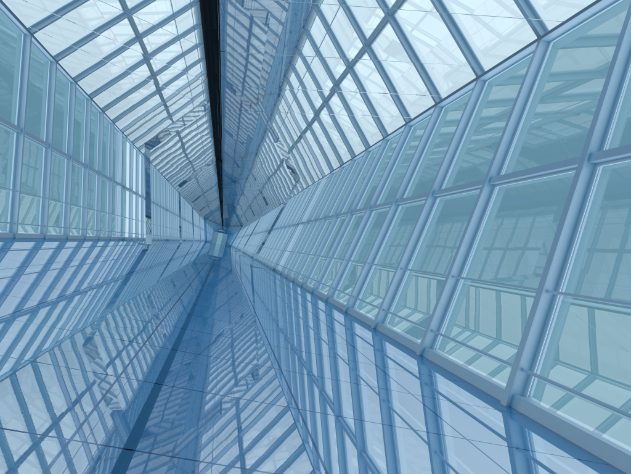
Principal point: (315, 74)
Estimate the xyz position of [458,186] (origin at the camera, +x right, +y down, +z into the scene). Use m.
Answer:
(2.16, 1.69, 7.86)

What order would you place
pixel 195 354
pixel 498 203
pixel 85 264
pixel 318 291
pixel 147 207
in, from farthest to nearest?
pixel 498 203, pixel 147 207, pixel 318 291, pixel 85 264, pixel 195 354

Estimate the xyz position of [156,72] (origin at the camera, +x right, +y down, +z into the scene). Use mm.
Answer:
(-3353, -35, 10983)

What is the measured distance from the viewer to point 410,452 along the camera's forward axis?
8.52 feet

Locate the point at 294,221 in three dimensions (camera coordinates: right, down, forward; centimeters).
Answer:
(-96, 686, 2428)

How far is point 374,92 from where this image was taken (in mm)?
10589

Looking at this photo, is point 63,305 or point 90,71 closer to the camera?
point 63,305

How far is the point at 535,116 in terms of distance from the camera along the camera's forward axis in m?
41.0

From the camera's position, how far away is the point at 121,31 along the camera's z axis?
30.4 ft

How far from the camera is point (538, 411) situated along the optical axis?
3915 mm

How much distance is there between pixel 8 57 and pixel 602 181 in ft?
145

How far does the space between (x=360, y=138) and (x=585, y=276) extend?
3156 centimetres

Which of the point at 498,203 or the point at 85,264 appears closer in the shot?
the point at 85,264

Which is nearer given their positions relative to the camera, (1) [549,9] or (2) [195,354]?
(2) [195,354]

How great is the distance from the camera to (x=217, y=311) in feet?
20.4

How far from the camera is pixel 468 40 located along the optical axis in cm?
780

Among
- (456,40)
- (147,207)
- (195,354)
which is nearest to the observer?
(195,354)

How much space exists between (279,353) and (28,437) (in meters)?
2.87

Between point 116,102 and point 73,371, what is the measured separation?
48.5 ft

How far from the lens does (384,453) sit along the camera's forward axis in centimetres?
250

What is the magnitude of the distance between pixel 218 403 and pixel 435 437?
1.24m

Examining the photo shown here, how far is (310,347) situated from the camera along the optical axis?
506cm

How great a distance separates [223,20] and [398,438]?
5.35 metres
